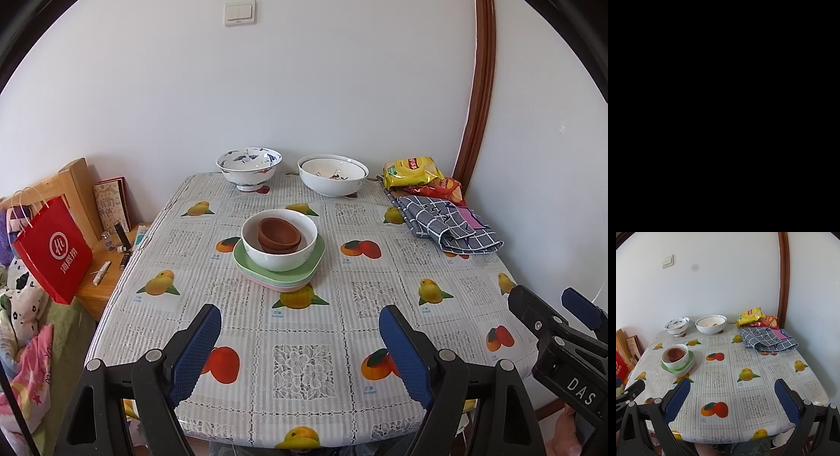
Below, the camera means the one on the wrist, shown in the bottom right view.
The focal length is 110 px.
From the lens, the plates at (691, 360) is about 41 centimeters away.
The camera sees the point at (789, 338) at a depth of 48 centimeters.
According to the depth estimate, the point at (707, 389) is 33 centimeters from the camera.
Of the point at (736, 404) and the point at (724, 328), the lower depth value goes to the point at (736, 404).
